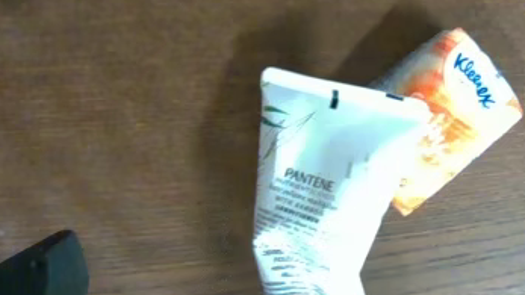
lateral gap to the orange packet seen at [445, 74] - right 51 millimetres
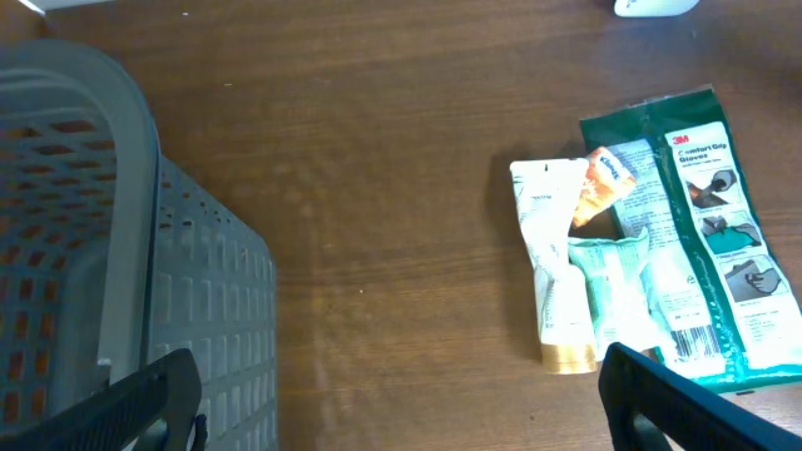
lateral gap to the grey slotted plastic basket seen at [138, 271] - left 108 millimetres
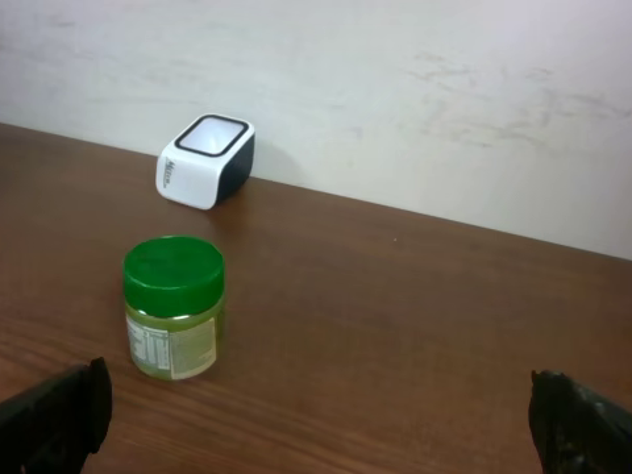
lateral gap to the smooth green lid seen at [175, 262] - left 91 millimetres
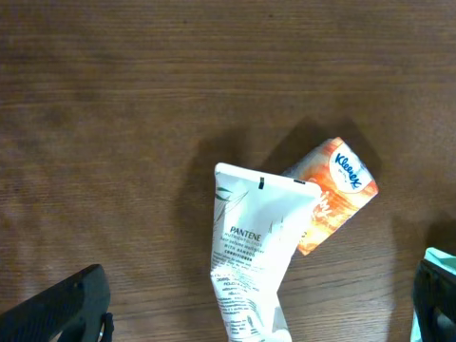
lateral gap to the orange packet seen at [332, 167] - right 50 millimetres
